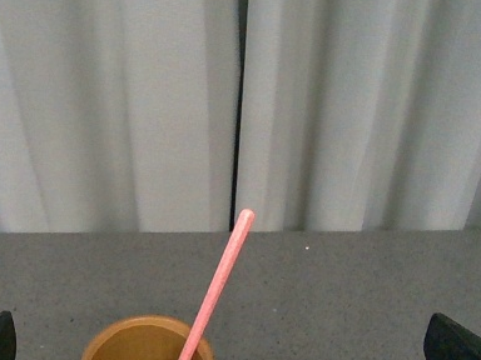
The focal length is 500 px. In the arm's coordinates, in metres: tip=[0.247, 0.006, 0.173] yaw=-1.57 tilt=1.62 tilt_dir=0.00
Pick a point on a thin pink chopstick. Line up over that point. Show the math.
Thin pink chopstick: pixel (207, 303)
Going straight down, the gripper lands: below the picture
Error right in the picture ≈ 0.011 m
Error up in the picture ≈ 0.170 m
Picture right, in the arm's axes = (cos(yaw), sin(yaw)) = (cos(-1.57), sin(-1.57)) = (0.001, -1.000)
Picture up, in the arm's axes = (-sin(yaw), cos(yaw)) = (1.000, 0.001)
Move = error right * picture right + error up * picture up = 0.011 * (0.001, -1.000) + 0.170 * (1.000, 0.001) = (0.170, -0.011) m
Target = tip + move = (0.247, 0.006) + (0.170, -0.011) = (0.417, -0.005) m
Distance to move = sqrt(0.170^2 + (-0.011)^2) = 0.170 m
Already lined up (within 0.02 m)? 0.170 >= 0.02, so no
